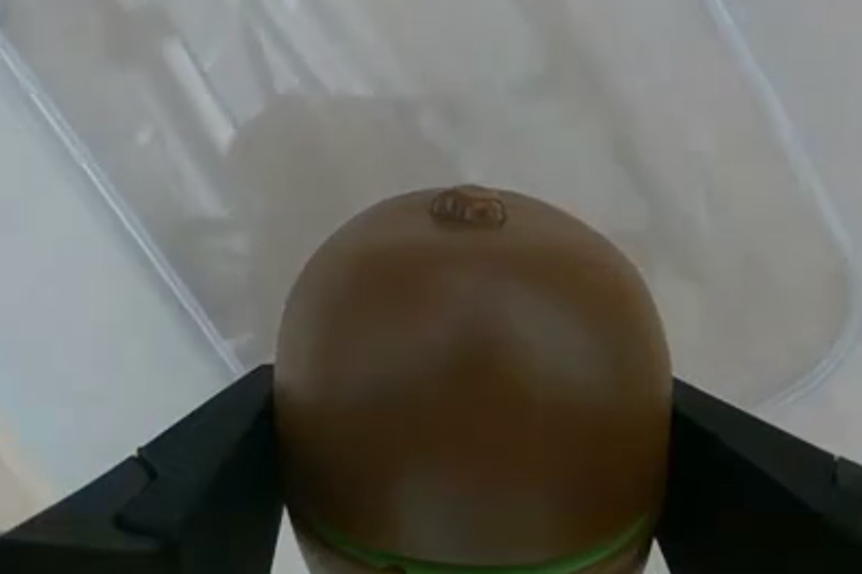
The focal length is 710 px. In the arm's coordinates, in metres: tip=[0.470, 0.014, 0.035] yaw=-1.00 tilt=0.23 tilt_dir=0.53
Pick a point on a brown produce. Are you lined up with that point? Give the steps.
Brown produce: at (470, 409)
Where the gripper would land: (474, 407)
Gap right in the picture ≈ -0.004 m
Gap up in the picture ≈ 0.010 m
Picture right, in the arm's axes = (cos(yaw), sin(yaw)) = (cos(-1.00), sin(-1.00)) = (0.540, -0.841)
Picture up, in the arm's axes = (-sin(yaw), cos(yaw)) = (0.841, 0.540)
Move = gap right × picture right + gap up × picture up = -0.004 × (0.540, -0.841) + 0.010 × (0.841, 0.540) = (0.006, 0.009) m
Goal = tip + move = (0.470, 0.014) + (0.006, 0.009) = (0.476, 0.023) m
Length of the move = √(0.006² + 0.009²) = 0.011 m
Lined up (within 0.02 m)? 0.011 < 0.02, so yes
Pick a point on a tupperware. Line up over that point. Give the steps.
Tupperware: at (753, 212)
Where the gripper would land: (474, 407)
Gap right in the picture ≈ 0.059 m
Gap up in the picture ≈ 0.029 m
Picture right, in the arm's axes = (cos(yaw), sin(yaw)) = (cos(-1.00), sin(-1.00)) = (0.540, -0.841)
Picture up, in the arm's axes = (-sin(yaw), cos(yaw)) = (0.841, 0.540)
Move = gap right × picture right + gap up × picture up = 0.059 × (0.540, -0.841) + 0.029 × (0.841, 0.540) = (0.056, -0.034) m
Goal = tip + move = (0.470, 0.014) + (0.056, -0.034) = (0.526, -0.020) m
Length of the move = √(0.056² + (-0.034)²) = 0.066 m
Already lined up (within 0.02 m)? 0.066 ≥ 0.02, so no
